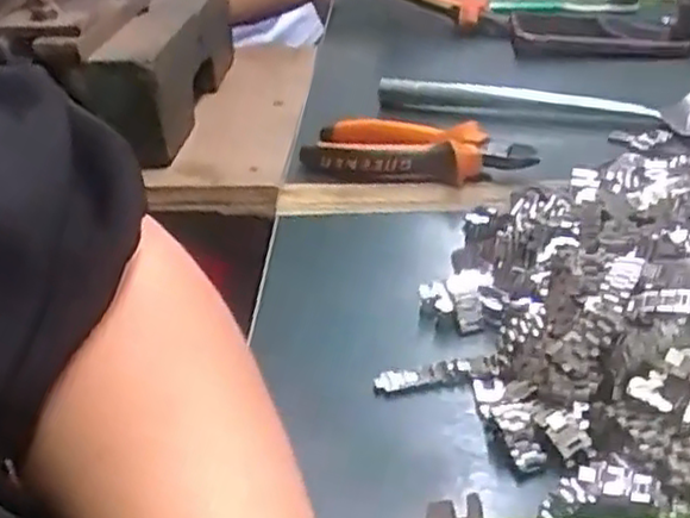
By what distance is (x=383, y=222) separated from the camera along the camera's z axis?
0.516 m

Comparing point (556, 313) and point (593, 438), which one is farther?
point (556, 313)

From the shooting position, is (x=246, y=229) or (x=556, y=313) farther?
(x=246, y=229)

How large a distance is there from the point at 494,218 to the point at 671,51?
1.378 feet

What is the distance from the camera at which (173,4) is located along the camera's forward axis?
71.3 centimetres

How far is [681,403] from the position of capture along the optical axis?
31.5cm

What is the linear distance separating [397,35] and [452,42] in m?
0.094

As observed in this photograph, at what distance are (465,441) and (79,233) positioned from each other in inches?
6.95

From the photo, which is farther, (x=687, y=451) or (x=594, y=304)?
(x=594, y=304)

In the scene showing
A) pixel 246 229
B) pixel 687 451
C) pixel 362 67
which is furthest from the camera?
pixel 362 67

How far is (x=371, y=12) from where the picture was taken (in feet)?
3.221

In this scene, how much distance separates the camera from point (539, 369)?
342 millimetres

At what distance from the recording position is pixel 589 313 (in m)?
0.346

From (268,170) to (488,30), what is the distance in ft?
1.267

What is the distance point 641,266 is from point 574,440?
8.8cm

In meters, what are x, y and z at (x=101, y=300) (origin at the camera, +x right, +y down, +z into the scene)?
(-0.074, 0.013, 0.262)

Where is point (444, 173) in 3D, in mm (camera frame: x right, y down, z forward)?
(63, -54, 532)

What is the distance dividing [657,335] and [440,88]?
382mm

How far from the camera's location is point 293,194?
21.26 inches

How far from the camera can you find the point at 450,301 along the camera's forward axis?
0.409 metres

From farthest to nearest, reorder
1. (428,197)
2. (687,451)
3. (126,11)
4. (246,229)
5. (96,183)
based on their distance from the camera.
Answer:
(126,11), (246,229), (428,197), (687,451), (96,183)

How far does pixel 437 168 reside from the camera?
533 millimetres

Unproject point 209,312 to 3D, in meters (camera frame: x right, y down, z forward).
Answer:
(-0.047, 0.019, 0.294)
